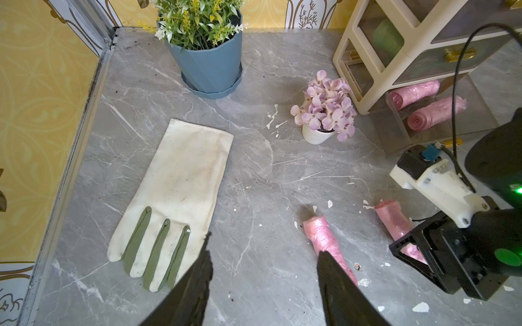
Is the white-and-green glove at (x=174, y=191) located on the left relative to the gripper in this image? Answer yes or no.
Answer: Yes
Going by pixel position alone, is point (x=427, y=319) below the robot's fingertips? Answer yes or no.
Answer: Yes
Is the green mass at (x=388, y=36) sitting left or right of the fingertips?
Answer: Right
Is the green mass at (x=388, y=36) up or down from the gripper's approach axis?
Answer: Up
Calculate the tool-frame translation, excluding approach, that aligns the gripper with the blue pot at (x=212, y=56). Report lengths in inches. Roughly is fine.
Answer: 3 inches left / 4 inches up
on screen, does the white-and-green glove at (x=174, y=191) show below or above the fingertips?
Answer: Above
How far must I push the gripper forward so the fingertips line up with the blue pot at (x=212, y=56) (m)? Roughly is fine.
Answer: 0.26 metres
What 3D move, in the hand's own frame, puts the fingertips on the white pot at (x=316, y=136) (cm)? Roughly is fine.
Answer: 10 centimetres right / 3 centimetres down / 25 centimetres forward
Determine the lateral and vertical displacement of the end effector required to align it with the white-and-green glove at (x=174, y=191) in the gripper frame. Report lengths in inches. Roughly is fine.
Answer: 6 inches left / 4 inches down
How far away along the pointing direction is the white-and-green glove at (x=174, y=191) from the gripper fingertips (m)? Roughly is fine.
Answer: 0.19 metres
